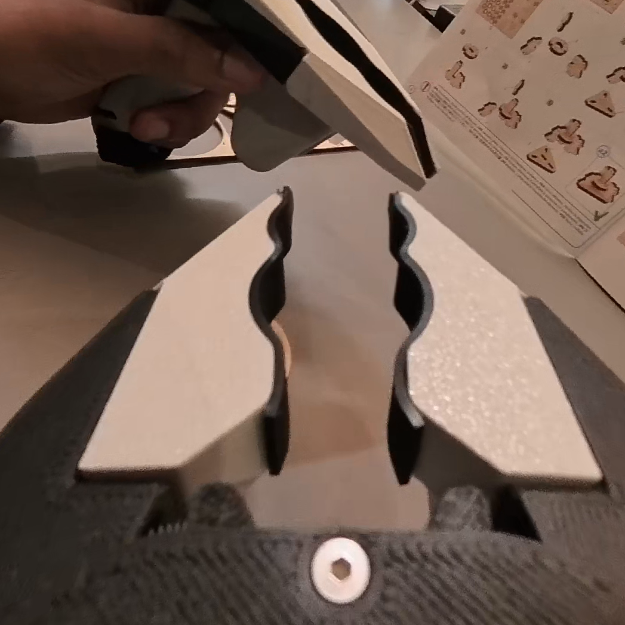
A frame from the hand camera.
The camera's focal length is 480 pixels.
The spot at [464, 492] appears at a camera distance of 0.063 metres.
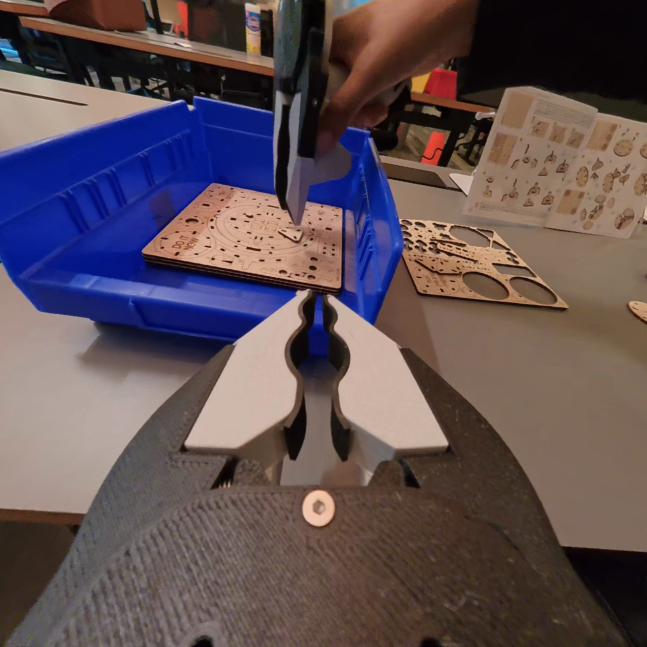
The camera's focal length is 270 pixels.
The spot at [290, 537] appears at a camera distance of 0.046 metres.
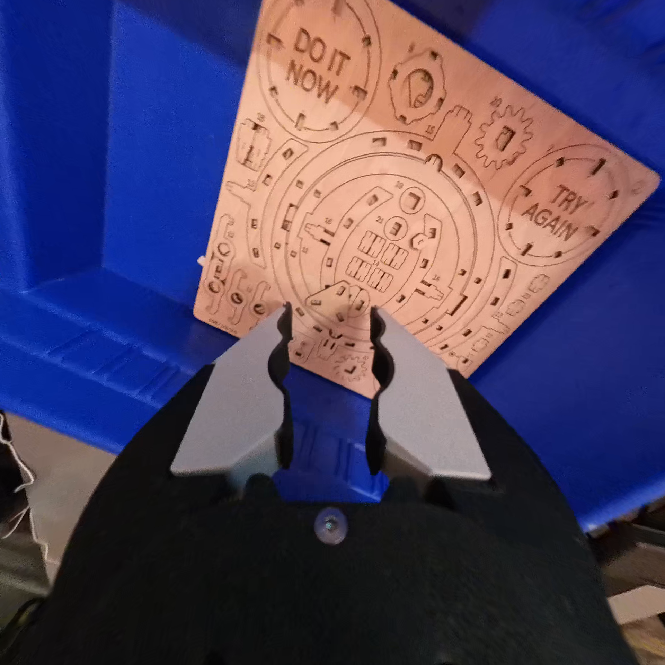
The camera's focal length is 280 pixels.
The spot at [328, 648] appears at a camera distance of 0.038 metres.
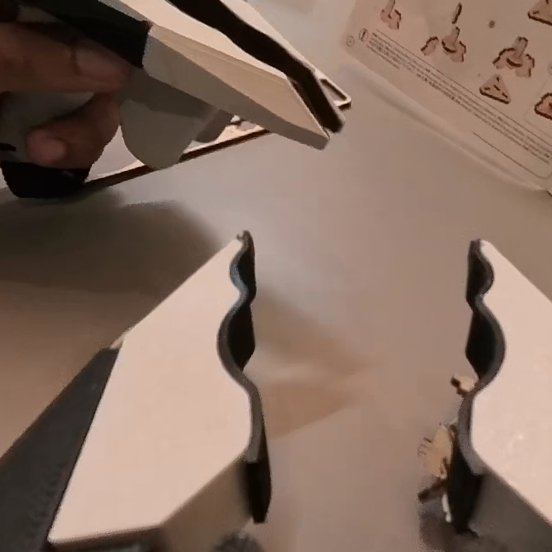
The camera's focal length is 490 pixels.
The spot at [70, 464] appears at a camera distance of 0.076 metres.
